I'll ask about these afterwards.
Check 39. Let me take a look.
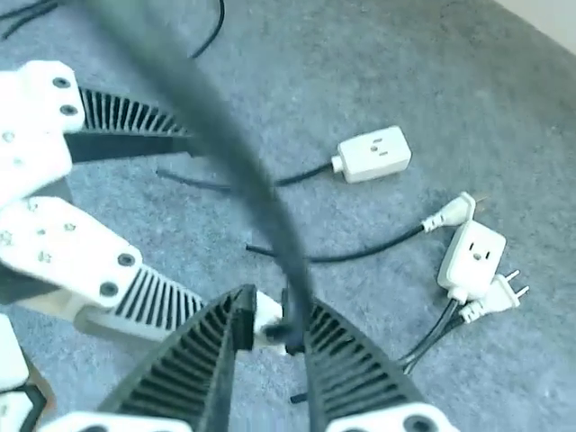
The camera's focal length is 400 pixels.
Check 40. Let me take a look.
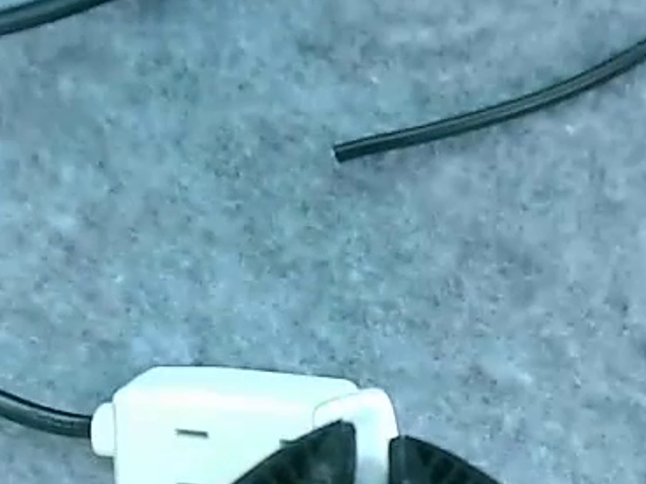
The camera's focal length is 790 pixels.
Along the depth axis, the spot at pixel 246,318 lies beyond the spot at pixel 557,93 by 1.0 inches.
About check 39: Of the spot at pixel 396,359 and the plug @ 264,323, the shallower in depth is the plug @ 264,323.
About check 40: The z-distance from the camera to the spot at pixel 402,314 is 6.5 inches.
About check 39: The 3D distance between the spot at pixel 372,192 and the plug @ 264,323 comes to 7.7 inches.
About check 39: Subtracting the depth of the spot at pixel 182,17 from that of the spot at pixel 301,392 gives -4.5 inches.
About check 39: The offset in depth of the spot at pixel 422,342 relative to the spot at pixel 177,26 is -3.7 inches.
